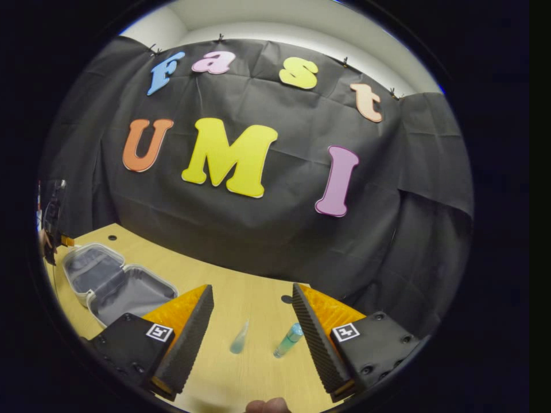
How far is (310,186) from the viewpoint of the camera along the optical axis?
753mm

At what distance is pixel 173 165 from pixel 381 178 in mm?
962

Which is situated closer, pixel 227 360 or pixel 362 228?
pixel 227 360

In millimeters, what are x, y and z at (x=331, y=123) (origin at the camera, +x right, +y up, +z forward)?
(255, 415, 737)

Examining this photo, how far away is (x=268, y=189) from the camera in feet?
2.496

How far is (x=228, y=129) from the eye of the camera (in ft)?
2.410

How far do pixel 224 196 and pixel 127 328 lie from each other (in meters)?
0.731

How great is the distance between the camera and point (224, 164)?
2.442ft

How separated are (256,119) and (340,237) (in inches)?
27.00

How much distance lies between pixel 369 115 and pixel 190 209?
0.998 meters

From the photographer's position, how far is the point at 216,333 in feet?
1.240

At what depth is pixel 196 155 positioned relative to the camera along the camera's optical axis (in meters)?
0.735

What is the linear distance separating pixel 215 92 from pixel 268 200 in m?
0.628

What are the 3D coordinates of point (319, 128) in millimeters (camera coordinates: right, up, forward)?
(196, 379, 736)

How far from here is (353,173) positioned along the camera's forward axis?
30.40 inches

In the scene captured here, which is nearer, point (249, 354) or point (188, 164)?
point (249, 354)

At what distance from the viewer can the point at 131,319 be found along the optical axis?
5.8 cm

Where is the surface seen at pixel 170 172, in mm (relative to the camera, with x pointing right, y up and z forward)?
(-465, 188, 745)

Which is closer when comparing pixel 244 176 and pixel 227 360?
pixel 227 360

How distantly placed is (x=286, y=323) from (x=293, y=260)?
1.138ft

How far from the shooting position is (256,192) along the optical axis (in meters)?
0.762
